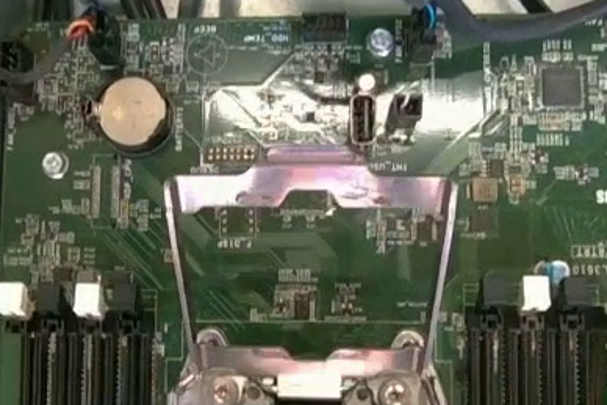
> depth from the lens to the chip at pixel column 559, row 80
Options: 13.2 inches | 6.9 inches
6.9 inches
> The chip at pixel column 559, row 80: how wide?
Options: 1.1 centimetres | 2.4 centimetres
1.1 centimetres
